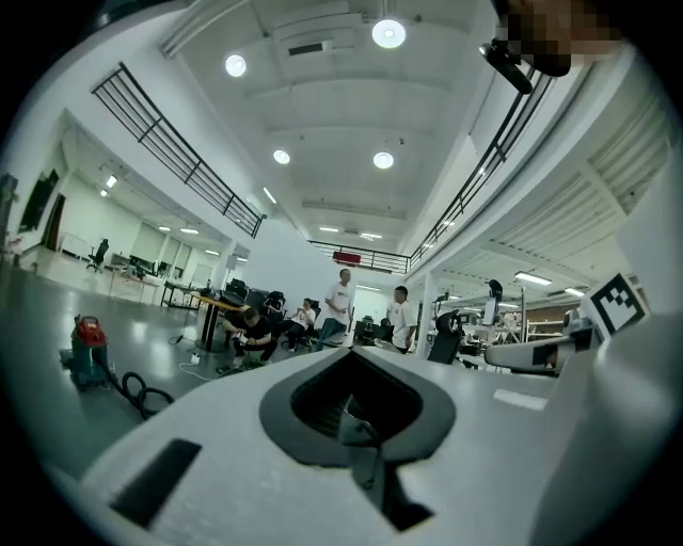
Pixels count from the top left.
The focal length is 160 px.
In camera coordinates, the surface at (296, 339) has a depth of 10.0 feet.
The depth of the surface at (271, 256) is 16.4 feet.
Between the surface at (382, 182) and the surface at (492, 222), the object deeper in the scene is the surface at (382, 182).
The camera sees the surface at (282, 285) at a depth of 15.4 feet.
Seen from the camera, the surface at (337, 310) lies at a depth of 8.5 feet.
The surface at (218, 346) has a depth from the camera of 6.6 feet.
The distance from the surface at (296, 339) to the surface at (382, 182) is 19.5 feet.
